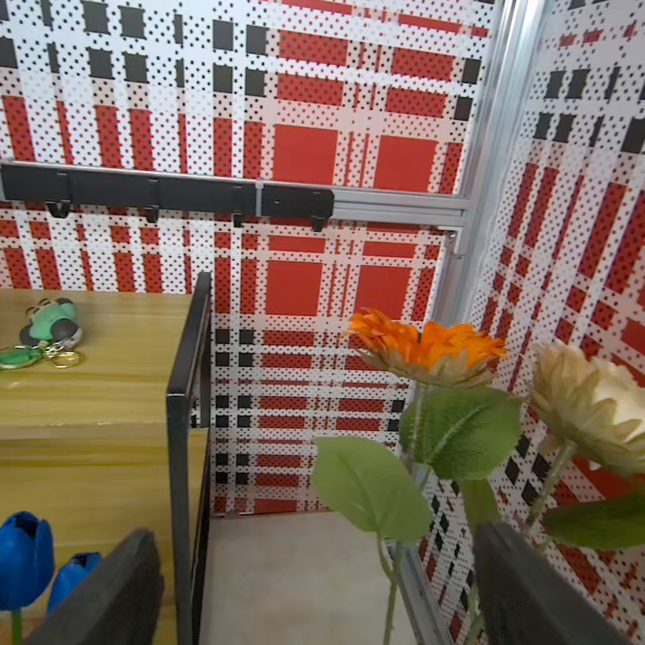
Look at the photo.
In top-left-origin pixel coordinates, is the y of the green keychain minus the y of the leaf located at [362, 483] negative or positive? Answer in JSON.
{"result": "negative"}
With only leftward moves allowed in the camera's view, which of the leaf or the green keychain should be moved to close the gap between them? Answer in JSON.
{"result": "the leaf"}
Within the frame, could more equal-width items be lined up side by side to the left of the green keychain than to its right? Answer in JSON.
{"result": "no"}
